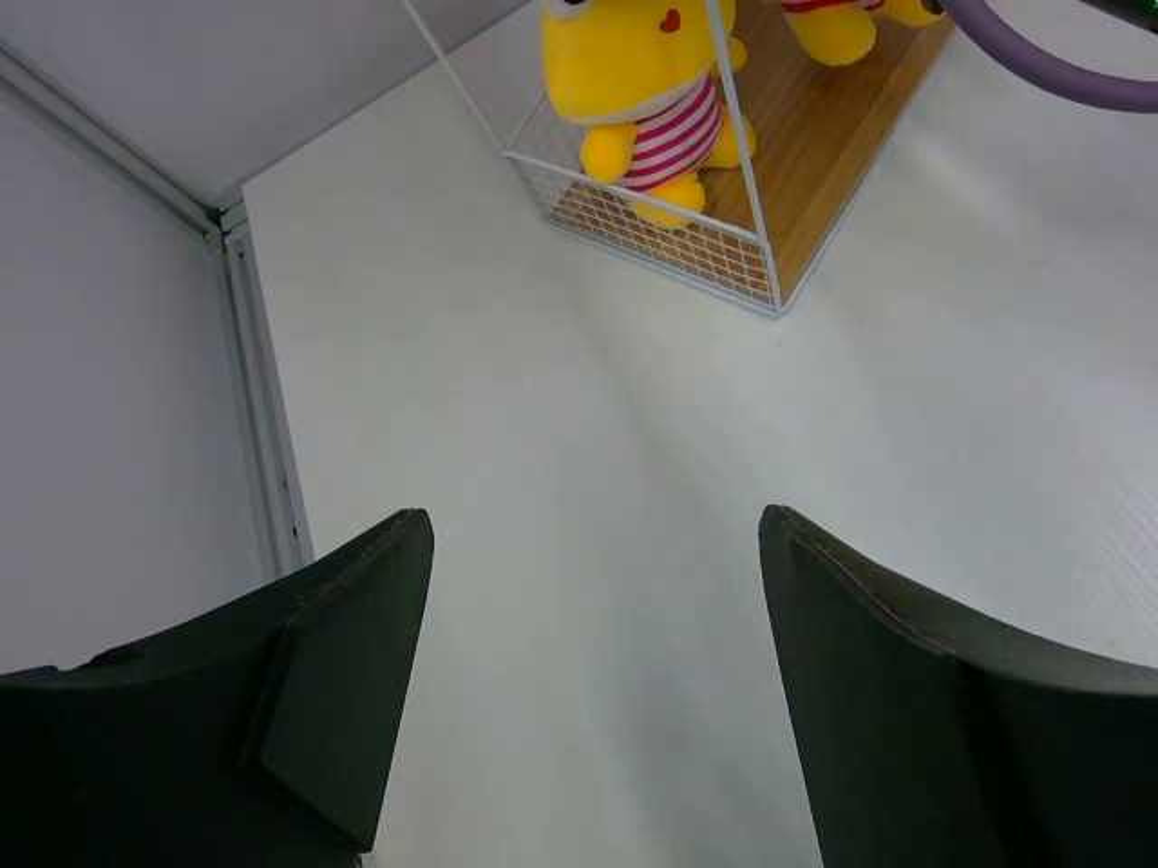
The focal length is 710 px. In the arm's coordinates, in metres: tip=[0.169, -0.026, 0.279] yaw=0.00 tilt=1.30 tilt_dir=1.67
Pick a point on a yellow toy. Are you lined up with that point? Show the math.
Yellow toy: pixel (628, 64)
Going straight down, the gripper lands at: (766, 658)
Offset right in the image ≈ -0.020 m
Offset up in the image ≈ 0.277 m
Image right, in the arm's axes = (cos(yaw), sin(yaw)) = (cos(0.00), sin(0.00)) = (1.000, 0.000)
Image up, in the arm's axes = (-sin(yaw), cos(yaw)) = (0.000, 1.000)
Move = offset right × image right + offset up × image up = -0.020 × (1.000, 0.000) + 0.277 × (0.000, 1.000) = (-0.020, 0.277) m
Goal = tip + move = (0.169, -0.026) + (-0.020, 0.277) = (0.149, 0.251) m
Distance to move = √((-0.020)² + 0.277²) = 0.278 m
Lined up (within 0.02 m)? 0.278 ≥ 0.02, so no
